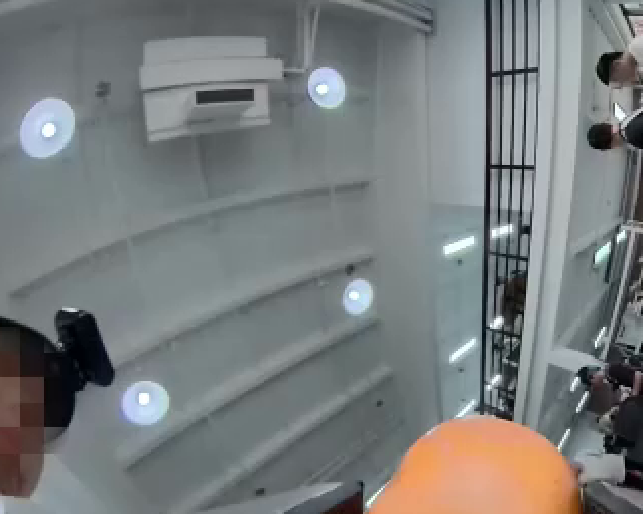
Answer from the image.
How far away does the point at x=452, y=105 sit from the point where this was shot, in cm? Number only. 415
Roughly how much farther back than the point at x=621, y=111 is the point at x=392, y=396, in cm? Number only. 284
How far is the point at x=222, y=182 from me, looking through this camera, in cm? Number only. 445
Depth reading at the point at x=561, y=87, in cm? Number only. 260
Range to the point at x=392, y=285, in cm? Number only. 584
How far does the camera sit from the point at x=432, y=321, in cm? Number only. 528
